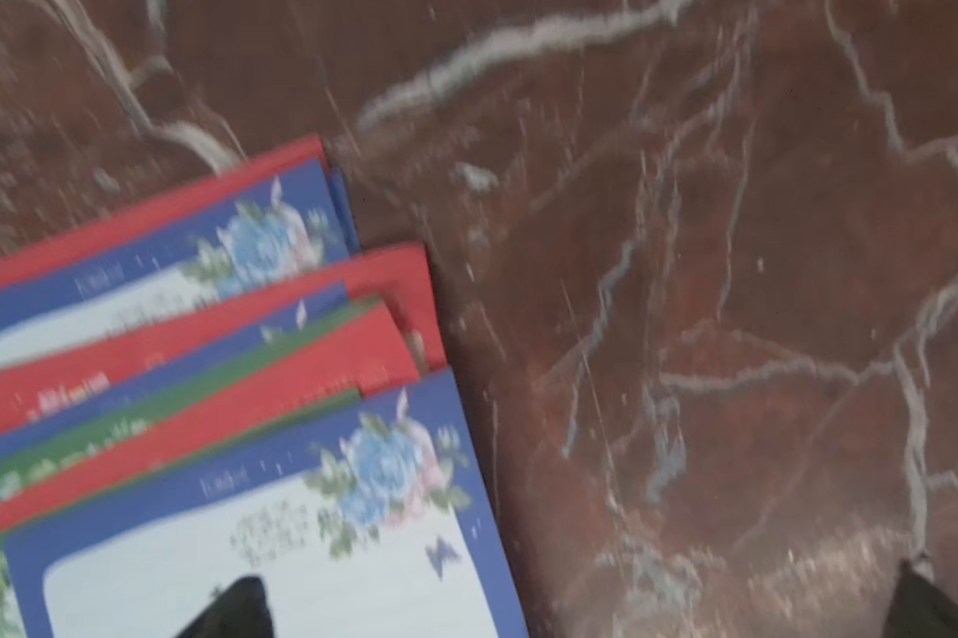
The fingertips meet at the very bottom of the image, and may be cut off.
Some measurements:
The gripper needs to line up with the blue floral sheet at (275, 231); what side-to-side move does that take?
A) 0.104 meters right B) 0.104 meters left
B) 0.104 meters left
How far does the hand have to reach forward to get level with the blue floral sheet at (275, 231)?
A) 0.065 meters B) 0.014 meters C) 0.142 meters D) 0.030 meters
C) 0.142 meters
